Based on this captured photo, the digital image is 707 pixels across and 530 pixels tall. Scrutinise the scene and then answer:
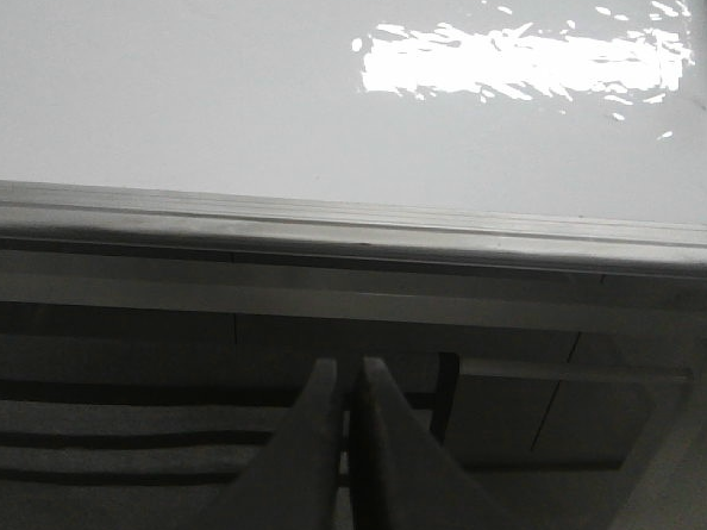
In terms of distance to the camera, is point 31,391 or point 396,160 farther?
point 31,391

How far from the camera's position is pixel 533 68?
257 mm

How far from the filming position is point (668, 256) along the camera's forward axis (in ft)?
0.806

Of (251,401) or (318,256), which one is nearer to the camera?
(318,256)

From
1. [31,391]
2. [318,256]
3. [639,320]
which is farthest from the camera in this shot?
[31,391]

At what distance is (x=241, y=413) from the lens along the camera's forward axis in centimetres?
36.9

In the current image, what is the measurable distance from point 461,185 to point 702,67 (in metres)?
0.123

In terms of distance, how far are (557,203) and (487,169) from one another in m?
0.033

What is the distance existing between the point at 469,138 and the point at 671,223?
0.092m

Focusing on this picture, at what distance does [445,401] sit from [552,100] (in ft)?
0.651

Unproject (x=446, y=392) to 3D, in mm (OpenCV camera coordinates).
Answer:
(57, 78, 366)

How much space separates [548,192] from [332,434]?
19.4 centimetres

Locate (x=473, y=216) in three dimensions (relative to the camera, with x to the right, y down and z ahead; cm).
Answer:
(5.0, -2.1, 24.7)

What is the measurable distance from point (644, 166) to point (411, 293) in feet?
0.377

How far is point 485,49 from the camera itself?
0.257 m

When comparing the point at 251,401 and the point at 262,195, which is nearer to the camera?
the point at 262,195

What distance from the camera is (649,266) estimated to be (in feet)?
0.804

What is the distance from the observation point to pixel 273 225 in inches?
9.38

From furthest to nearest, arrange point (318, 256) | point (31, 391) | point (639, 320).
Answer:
point (31, 391)
point (639, 320)
point (318, 256)

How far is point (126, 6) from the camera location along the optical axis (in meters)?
0.250

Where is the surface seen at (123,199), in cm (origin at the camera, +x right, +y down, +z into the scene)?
(-9.4, -2.7, 23.8)

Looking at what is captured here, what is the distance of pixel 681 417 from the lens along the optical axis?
1.239 ft

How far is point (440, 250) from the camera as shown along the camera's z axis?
241mm
